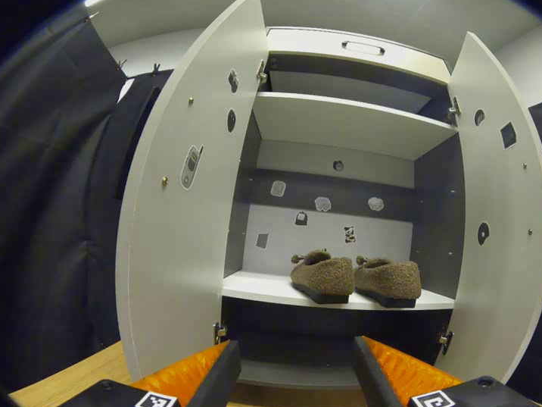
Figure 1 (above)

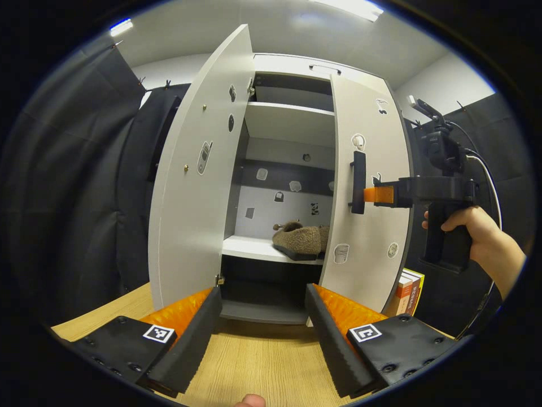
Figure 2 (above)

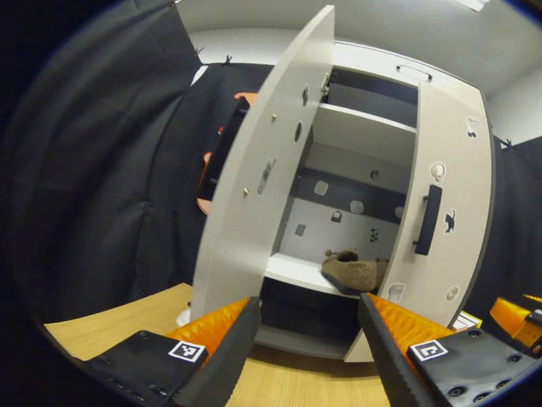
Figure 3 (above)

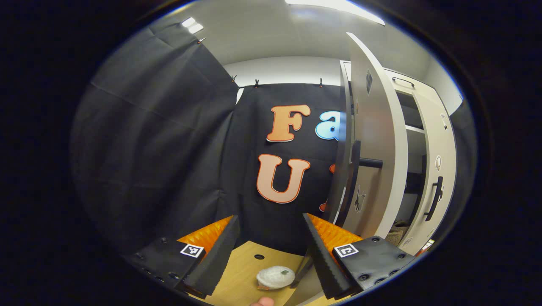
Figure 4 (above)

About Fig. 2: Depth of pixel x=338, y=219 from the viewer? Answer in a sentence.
From where the picture was taken, pixel x=338, y=219 is about 38.6 cm away.

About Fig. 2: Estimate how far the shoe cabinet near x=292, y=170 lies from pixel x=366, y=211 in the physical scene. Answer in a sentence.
Measured in 3D, the distance from pixel x=366, y=211 to the shoe cabinet near x=292, y=170 is 38.5 cm.

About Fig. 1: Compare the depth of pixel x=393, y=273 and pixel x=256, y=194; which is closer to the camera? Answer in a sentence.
Of pixel x=393, y=273 and pixel x=256, y=194, the lower depth value goes to pixel x=393, y=273.

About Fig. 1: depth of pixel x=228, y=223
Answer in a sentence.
The camera depth at pixel x=228, y=223 is 41.8 cm.

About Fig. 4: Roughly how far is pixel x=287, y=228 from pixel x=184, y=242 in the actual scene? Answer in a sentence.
The Euclidean distance from pixel x=287, y=228 to pixel x=184, y=242 measures 89.4 cm.

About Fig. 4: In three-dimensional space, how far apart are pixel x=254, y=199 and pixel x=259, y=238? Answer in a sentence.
The estimated distance from pixel x=259, y=238 to pixel x=254, y=199 is 37.4 cm.

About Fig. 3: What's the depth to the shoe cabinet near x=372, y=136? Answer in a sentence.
Relative to the camera, the shoe cabinet near x=372, y=136 sits at a depth of 52.5 cm.

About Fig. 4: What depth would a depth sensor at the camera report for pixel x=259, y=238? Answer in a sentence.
The camera is separated from pixel x=259, y=238 by 86.1 cm.

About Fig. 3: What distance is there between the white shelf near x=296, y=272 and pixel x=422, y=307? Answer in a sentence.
The white shelf near x=296, y=272 and pixel x=422, y=307 sit about 32.1 cm from each other.

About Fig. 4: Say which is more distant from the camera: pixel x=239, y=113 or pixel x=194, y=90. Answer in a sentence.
For pixel x=239, y=113 versus pixel x=194, y=90, the deeper object is pixel x=239, y=113.

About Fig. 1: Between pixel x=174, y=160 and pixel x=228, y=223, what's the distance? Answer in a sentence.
Between pixel x=174, y=160 and pixel x=228, y=223, the distance is 22.4 cm.

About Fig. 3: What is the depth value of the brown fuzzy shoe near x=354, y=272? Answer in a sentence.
The brown fuzzy shoe near x=354, y=272 is at a depth of 36.5 cm.

